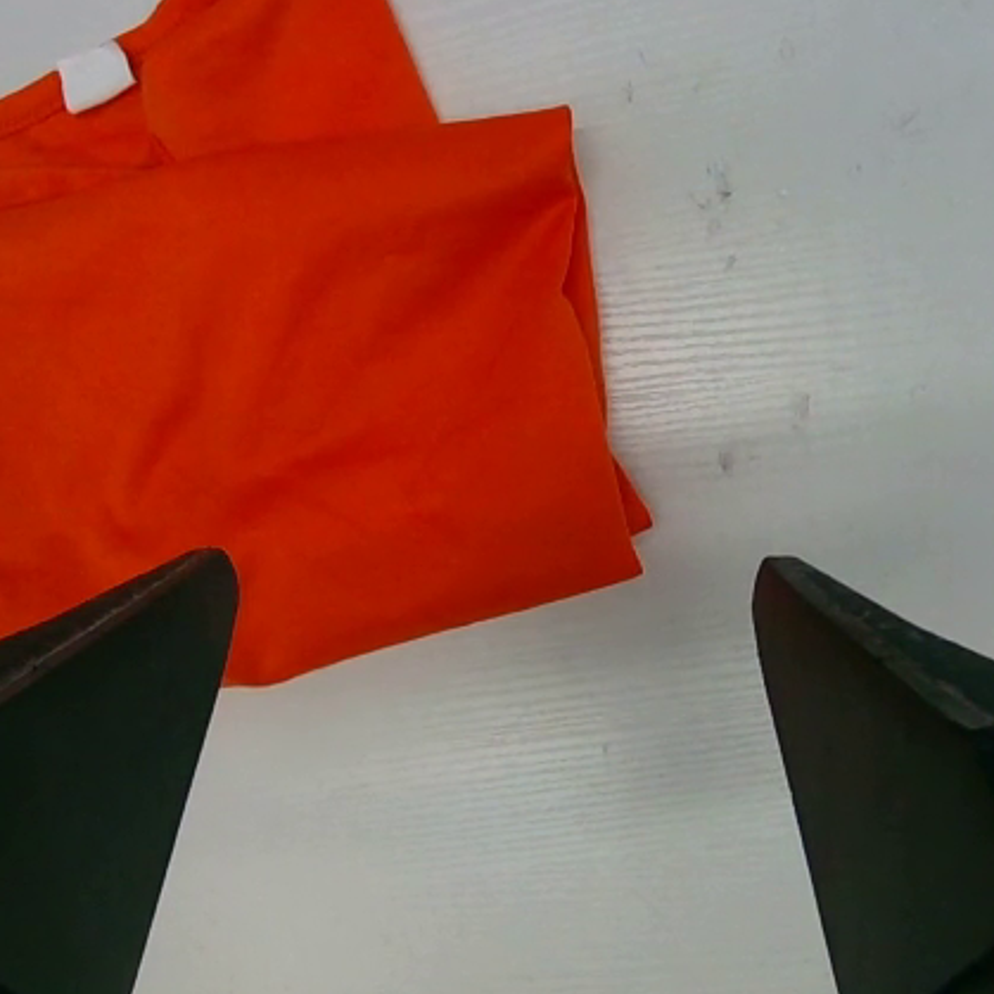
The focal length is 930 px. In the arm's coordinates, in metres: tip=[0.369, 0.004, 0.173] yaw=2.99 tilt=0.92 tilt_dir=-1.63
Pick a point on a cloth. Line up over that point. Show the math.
Cloth: pixel (255, 309)
Where the gripper would land: (557, 535)
Error right in the image ~ -0.093 m
Error up in the image ~ 0.068 m
Image right, in the arm's axes = (cos(yaw), sin(yaw)) = (cos(2.99), sin(2.99)) = (-0.989, 0.151)
Image up, in the arm's axes = (-sin(yaw), cos(yaw)) = (-0.151, -0.989)
Move = error right * image right + error up * image up = -0.093 * (-0.989, 0.151) + 0.068 * (-0.151, -0.989) = (0.082, -0.081) m
Target = tip + move = (0.369, 0.004) + (0.082, -0.081) = (0.451, -0.077) m
Length of the move = sqrt(0.082**2 + (-0.081)**2) = 0.115 m
Lined up already (within 0.02 m)? 0.115 >= 0.02, so no
